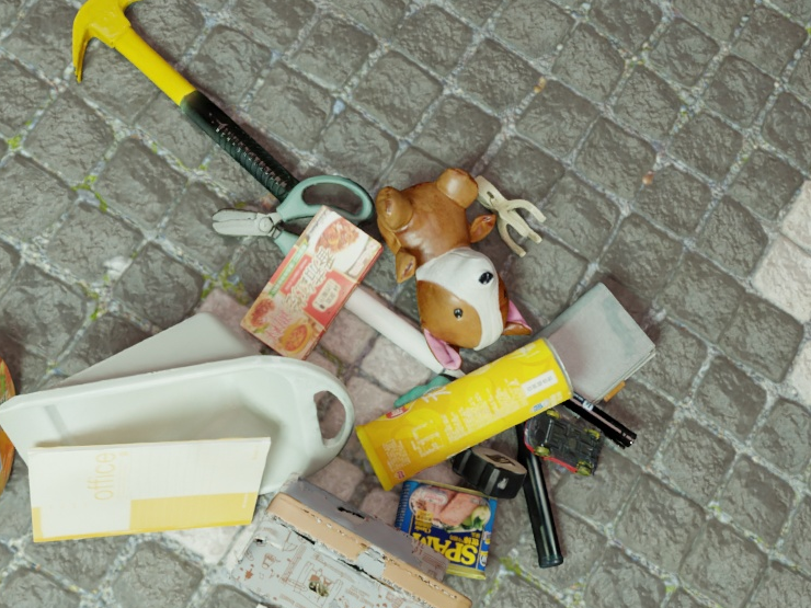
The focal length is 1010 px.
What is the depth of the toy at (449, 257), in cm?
104.6
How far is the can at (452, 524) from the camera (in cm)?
101.9
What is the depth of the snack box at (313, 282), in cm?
103.6
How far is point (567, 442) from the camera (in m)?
1.039
